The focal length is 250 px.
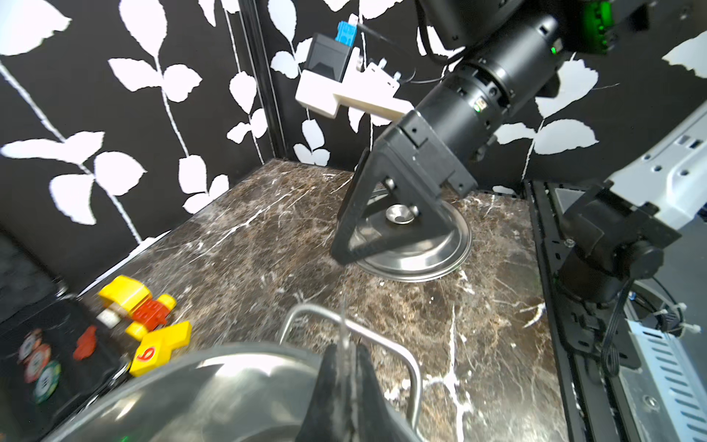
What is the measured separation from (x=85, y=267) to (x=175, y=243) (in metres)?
0.143

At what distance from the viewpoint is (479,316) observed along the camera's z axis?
1.146 feet

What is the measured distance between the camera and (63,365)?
0.319 meters

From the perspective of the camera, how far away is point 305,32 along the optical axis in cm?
63.8

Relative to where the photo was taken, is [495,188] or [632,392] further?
[495,188]

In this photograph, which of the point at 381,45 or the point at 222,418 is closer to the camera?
the point at 222,418

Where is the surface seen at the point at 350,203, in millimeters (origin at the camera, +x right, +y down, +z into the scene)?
(2, -6, 154)

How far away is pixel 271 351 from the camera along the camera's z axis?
6.23 inches

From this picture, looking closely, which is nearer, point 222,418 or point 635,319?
point 222,418

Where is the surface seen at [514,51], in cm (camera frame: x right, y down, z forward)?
(10.3, -9.4, 15.2)

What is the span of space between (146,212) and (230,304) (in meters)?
0.318

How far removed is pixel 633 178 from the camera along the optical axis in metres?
0.268

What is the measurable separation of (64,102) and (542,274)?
0.806m

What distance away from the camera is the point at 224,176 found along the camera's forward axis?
697 millimetres

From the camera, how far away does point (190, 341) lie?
13.87 inches

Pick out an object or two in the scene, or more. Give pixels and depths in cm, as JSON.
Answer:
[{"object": "round steel lid", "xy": [420, 260], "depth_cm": 42.6}]

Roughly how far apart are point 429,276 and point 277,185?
1.499ft

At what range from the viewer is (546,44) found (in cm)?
15.2
